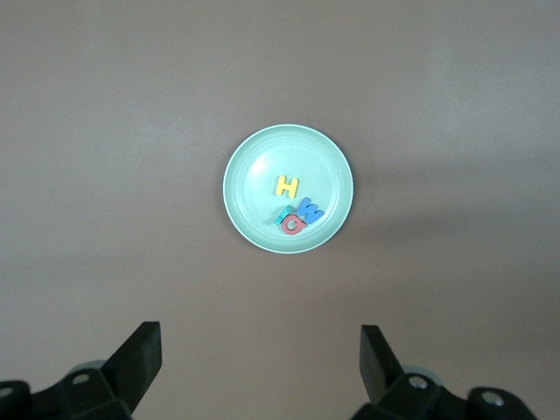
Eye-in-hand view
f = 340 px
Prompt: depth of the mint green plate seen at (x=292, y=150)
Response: 53.1cm.

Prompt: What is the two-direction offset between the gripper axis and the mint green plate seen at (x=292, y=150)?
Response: Right by 2.5cm, up by 12.8cm.

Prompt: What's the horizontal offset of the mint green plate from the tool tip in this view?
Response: Right by 2.5cm.

